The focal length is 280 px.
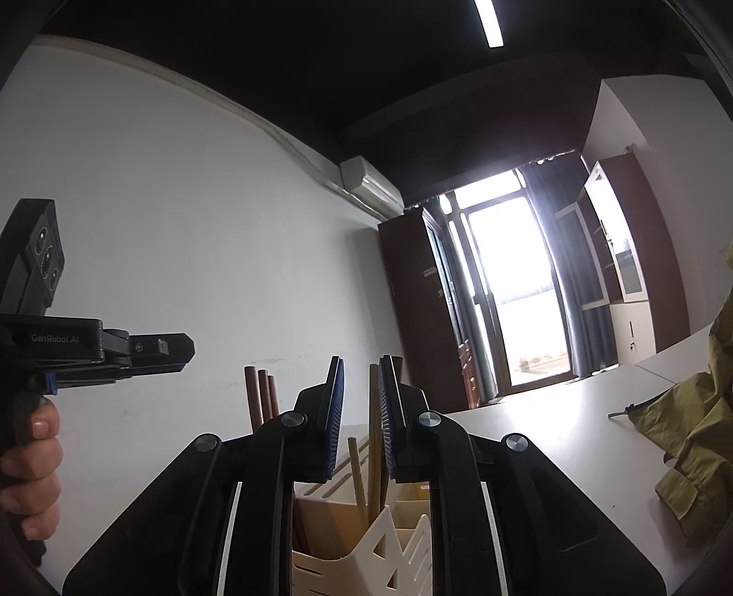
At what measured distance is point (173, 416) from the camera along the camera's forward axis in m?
0.659

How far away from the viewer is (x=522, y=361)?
2.871 m

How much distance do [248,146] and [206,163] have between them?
1.209ft

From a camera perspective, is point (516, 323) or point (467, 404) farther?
point (516, 323)

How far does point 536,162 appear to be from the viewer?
2589mm

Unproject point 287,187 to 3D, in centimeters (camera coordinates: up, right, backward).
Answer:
(66.1, -46.1, -151.4)

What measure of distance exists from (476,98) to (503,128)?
0.476 m

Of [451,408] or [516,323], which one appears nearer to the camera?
[451,408]

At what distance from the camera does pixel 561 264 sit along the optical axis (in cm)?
244.2

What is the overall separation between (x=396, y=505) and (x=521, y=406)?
0.550 metres

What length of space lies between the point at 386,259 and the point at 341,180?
0.769 meters

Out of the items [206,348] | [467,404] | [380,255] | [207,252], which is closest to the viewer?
[206,348]

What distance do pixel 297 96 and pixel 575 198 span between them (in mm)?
2946

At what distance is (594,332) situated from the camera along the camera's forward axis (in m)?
2.210

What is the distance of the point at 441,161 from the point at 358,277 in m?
1.797

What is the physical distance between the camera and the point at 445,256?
2832mm

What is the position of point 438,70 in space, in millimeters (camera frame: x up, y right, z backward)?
(1882, 596, -1682)

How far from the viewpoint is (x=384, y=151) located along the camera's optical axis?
2.624m

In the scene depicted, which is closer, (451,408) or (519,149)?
(451,408)

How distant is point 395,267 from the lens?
236.9 cm

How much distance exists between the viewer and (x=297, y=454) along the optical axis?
0.072 m

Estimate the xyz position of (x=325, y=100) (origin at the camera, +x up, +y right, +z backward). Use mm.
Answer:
(1612, -329, -1843)

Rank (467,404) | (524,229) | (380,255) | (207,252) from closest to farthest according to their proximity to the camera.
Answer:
(207,252)
(467,404)
(380,255)
(524,229)
